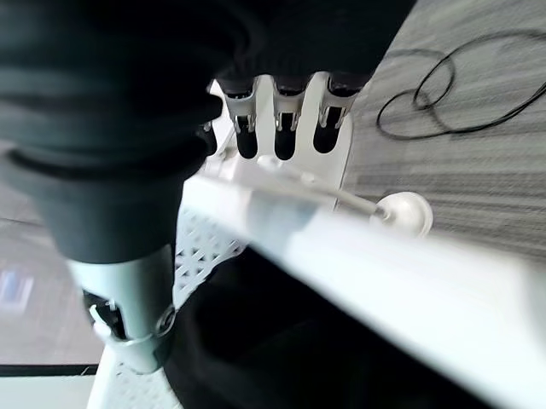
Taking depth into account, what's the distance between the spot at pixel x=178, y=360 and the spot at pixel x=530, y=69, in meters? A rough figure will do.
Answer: 0.70m.
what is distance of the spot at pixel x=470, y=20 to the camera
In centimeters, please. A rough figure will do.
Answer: 57cm.
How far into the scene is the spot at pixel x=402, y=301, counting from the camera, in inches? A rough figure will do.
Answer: 3in.
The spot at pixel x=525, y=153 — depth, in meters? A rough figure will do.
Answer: 0.45m.
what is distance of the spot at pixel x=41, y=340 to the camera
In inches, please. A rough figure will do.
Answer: 39in.
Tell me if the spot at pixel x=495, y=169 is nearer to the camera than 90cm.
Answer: Yes.
